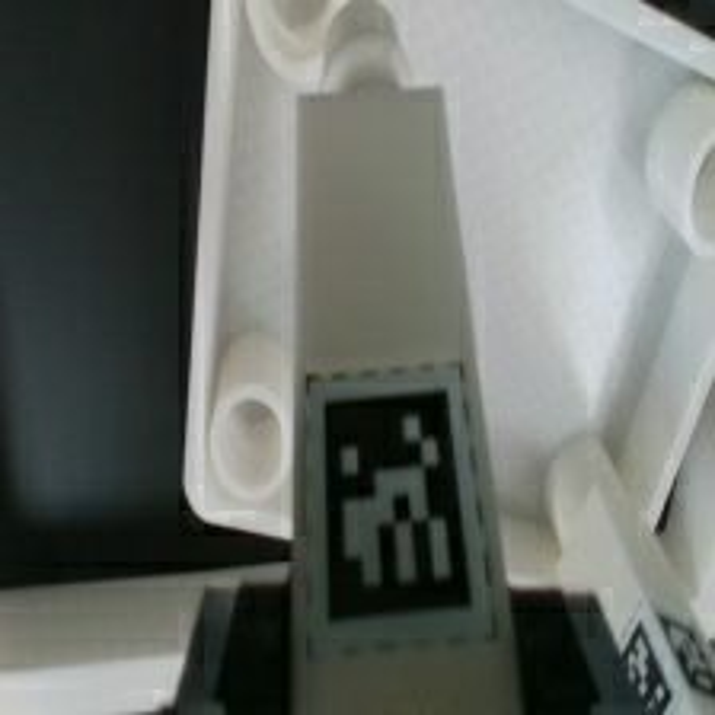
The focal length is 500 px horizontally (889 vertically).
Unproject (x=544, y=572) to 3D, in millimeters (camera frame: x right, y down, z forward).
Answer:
(93, 64, 258)

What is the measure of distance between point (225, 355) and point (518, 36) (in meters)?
0.14

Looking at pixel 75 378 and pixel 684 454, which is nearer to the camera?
pixel 75 378

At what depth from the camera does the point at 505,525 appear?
0.26 metres

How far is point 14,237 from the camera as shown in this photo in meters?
0.20

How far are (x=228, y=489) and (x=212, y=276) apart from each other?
0.05 m

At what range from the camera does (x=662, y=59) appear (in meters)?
0.20

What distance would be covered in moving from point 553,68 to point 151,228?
0.544 feet

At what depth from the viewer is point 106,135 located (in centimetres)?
19.5

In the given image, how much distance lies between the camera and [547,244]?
22.2 centimetres

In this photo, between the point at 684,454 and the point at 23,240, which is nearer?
the point at 23,240

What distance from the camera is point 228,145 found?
0.19 meters

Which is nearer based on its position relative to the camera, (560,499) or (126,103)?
(126,103)

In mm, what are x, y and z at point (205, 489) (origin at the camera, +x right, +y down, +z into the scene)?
(-65, 32, 210)

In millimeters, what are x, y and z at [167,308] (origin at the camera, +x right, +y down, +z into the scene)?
(-84, -11, 218)

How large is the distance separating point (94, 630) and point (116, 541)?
2.5cm

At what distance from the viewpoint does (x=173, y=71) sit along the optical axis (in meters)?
0.19

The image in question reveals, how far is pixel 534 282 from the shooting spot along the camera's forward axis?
22.6 cm

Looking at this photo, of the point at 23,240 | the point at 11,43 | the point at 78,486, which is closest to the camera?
the point at 11,43

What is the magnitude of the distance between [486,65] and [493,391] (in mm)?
87

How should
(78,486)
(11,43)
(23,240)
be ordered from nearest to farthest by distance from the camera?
(11,43) < (23,240) < (78,486)

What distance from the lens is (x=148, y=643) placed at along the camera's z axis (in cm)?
23.7

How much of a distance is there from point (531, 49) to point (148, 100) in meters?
0.15
